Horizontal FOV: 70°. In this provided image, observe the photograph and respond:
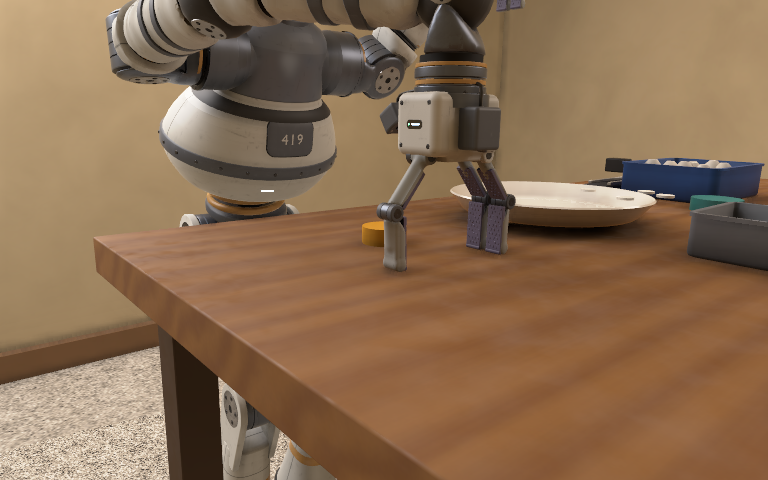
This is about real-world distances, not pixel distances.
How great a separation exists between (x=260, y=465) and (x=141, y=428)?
75.0 centimetres

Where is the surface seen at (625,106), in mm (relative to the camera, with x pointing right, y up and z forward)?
(1212, 670, 2757)

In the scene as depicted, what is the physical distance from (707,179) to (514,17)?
260.5 centimetres

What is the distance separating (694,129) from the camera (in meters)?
2.527

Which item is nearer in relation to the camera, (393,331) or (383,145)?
(393,331)

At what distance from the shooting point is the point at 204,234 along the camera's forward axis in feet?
2.006

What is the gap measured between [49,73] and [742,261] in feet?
6.714

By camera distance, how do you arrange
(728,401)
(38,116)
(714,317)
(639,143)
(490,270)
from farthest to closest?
(639,143) > (38,116) > (490,270) > (714,317) > (728,401)

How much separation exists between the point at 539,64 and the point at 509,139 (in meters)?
0.458

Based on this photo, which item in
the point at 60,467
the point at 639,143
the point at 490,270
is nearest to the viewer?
the point at 490,270

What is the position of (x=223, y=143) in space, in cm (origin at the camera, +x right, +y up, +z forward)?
(-26.8, 16.1, 91.6)

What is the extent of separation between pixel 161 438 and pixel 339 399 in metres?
1.536

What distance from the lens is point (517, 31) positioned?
10.431 ft

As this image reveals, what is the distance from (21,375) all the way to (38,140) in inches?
31.97

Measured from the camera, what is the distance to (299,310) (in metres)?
0.378

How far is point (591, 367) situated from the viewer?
0.298 metres

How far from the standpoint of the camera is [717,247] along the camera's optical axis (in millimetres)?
525

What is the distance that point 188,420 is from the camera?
2.072ft

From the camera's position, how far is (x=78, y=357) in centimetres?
201.3

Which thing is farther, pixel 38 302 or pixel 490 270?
pixel 38 302

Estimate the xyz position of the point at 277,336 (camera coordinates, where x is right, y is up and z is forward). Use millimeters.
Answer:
(-65, -58, 333)

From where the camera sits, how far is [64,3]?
1.826 m

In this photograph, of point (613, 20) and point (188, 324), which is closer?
point (188, 324)
